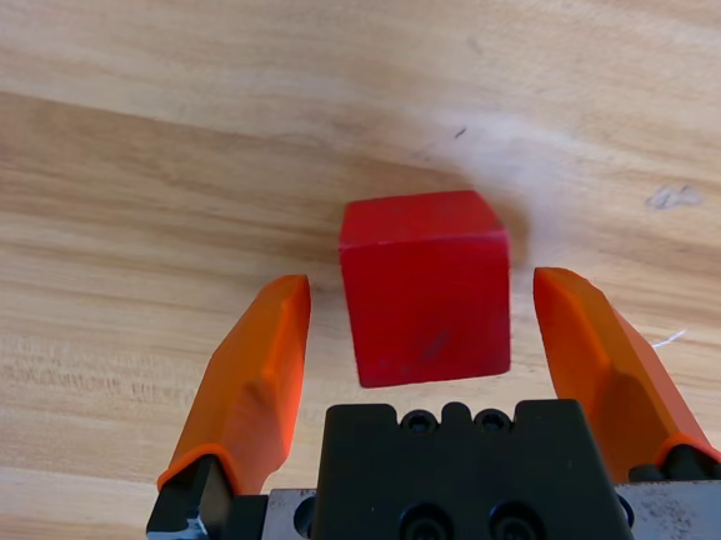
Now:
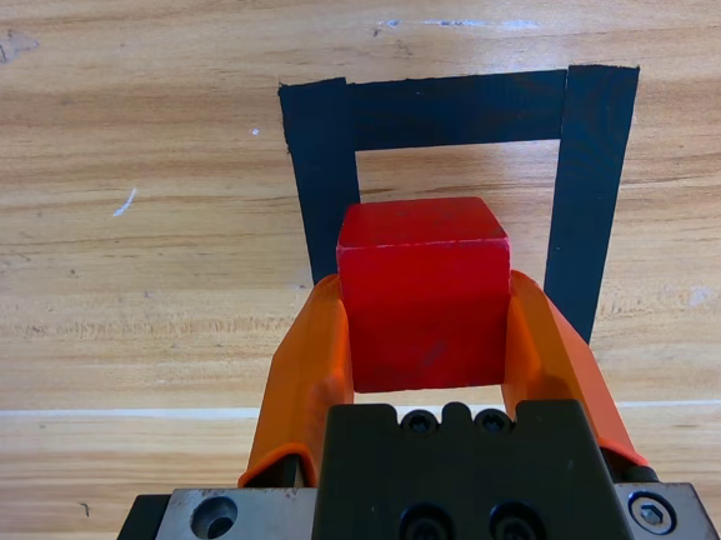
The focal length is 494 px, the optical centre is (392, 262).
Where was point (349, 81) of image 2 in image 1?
out of view
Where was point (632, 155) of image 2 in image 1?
out of view
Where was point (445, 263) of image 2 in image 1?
moved
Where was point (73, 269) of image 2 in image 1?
hidden
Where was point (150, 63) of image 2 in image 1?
out of view
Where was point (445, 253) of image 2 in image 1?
moved
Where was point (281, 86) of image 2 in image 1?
out of view
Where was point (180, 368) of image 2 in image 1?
hidden
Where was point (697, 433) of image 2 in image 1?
out of view
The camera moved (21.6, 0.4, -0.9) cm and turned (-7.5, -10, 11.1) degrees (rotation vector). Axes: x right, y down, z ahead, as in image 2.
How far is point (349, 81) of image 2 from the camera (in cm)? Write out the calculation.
In image 1: out of view, so can't triangulate
Estimated depth ~ 14.1 cm
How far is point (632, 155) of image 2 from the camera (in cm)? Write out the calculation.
In image 1: out of view, so can't triangulate
Estimated depth ~ 14.9 cm
